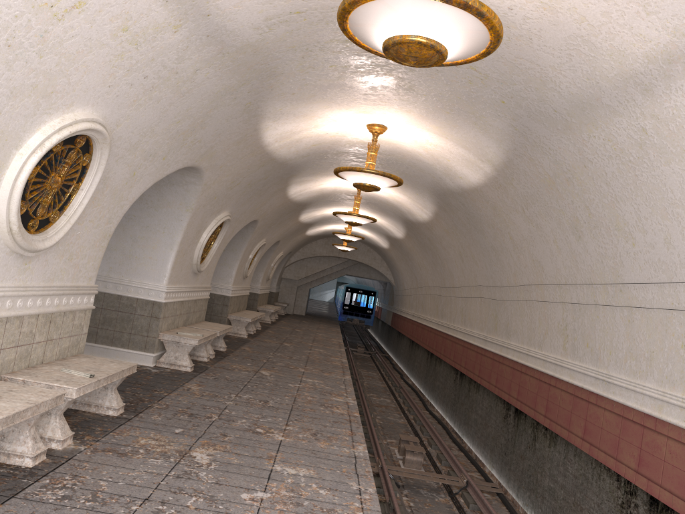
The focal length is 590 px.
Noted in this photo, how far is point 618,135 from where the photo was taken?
502 cm

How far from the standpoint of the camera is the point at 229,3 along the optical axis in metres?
4.47

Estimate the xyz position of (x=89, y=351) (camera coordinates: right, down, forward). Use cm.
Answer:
(-380, 142, 891)

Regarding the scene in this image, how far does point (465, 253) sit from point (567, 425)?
551 centimetres

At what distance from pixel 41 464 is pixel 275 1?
391 cm

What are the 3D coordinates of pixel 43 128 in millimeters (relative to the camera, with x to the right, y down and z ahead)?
(-2109, -905, 4189)

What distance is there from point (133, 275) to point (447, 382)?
850 centimetres

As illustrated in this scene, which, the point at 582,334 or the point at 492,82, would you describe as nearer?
the point at 492,82

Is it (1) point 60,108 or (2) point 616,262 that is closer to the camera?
(1) point 60,108

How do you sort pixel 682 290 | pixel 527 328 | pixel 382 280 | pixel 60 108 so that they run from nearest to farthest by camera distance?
pixel 60 108 < pixel 682 290 < pixel 527 328 < pixel 382 280

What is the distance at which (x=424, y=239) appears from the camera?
15.6 meters

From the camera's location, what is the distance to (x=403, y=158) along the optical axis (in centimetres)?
998

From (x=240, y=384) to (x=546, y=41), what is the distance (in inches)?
245

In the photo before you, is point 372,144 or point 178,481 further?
point 372,144

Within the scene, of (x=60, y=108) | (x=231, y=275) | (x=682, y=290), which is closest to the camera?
(x=60, y=108)

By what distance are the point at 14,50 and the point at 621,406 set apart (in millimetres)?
6061

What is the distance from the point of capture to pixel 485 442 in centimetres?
1072

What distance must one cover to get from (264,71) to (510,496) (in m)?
6.96

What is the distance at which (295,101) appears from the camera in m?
7.17

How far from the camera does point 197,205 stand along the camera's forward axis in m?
8.73

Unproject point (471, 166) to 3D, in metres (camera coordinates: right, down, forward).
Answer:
(1.84, -1.28, 8.45)

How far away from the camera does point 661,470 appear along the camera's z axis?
5.19 metres

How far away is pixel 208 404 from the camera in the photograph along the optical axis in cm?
709
